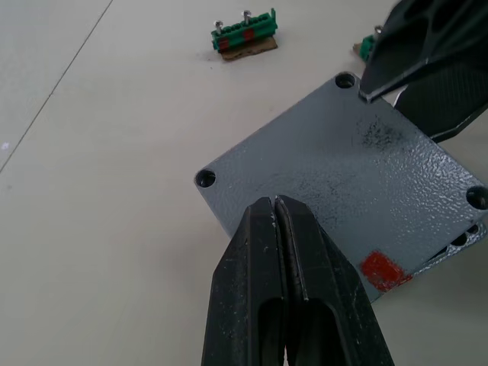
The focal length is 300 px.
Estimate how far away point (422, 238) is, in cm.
9.5
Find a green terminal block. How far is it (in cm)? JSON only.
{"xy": [260, 27], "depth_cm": 19.9}
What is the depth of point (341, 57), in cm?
19.5
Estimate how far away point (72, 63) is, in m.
0.225
